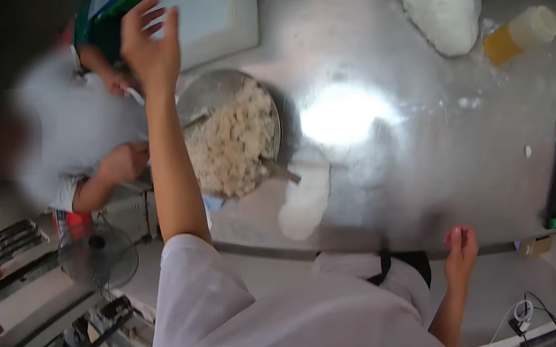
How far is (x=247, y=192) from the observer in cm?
53.4

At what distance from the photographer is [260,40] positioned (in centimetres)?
53.9

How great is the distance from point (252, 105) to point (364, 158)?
0.270 m

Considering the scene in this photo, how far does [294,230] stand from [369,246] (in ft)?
0.651

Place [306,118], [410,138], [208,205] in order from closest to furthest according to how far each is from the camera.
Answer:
[410,138], [306,118], [208,205]

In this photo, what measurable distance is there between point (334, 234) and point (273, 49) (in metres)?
0.482

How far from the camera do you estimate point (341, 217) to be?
0.567m

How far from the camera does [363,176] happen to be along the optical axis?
52.7cm

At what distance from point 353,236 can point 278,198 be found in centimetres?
21.0

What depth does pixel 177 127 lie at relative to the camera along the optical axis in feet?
1.069

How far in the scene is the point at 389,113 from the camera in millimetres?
475

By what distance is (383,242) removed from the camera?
1.852ft

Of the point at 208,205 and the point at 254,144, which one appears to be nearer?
the point at 254,144

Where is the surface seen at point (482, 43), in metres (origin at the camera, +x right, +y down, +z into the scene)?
(0.442, -0.302, 0.340)

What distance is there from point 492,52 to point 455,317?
57.8 centimetres

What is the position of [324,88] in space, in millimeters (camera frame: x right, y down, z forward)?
(100, -191, 514)

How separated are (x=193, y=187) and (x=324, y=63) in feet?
1.253

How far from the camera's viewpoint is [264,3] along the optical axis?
0.517m

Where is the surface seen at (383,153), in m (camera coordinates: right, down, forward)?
(0.233, -0.044, 0.499)

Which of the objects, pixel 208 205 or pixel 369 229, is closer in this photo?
pixel 369 229

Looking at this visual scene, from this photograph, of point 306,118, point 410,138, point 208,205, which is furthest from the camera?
point 208,205

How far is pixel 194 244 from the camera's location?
321 millimetres
